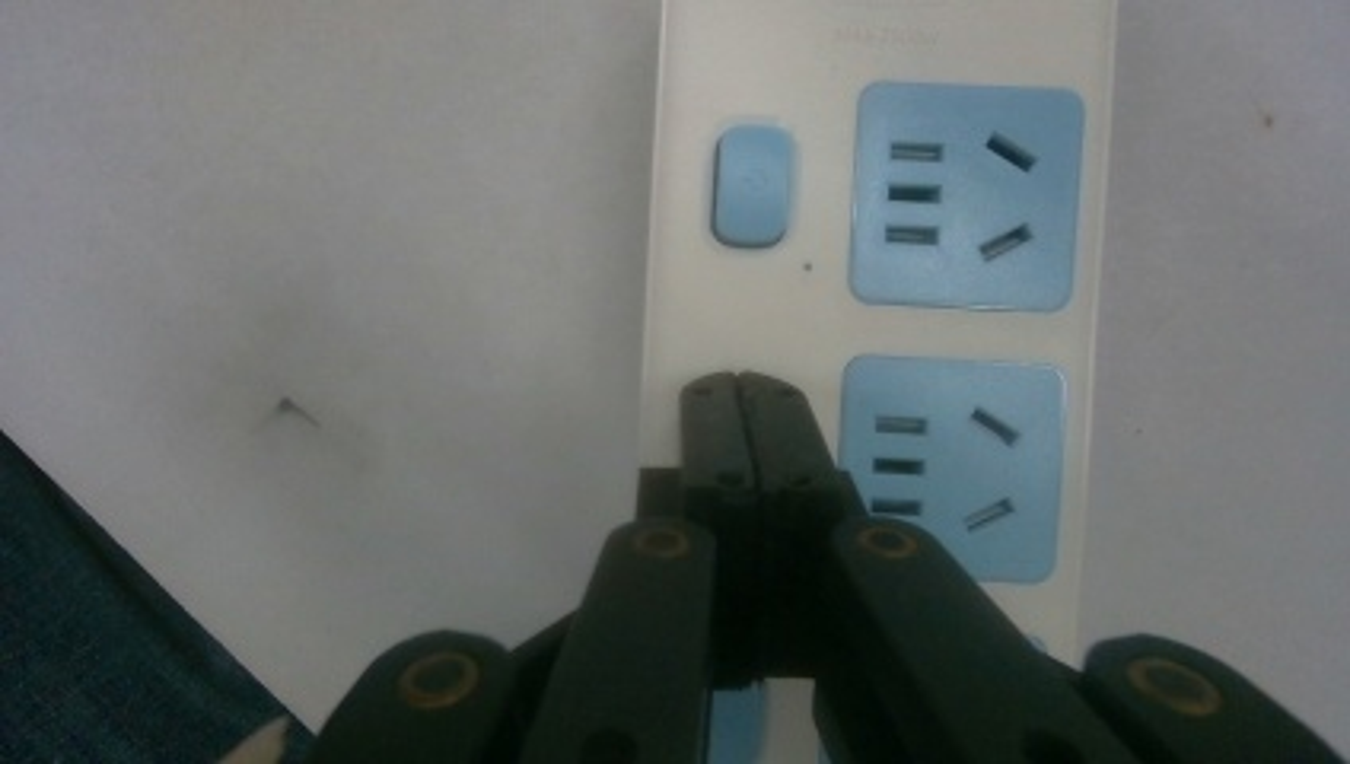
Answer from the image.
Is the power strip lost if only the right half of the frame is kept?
no
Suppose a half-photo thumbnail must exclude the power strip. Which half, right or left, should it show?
left
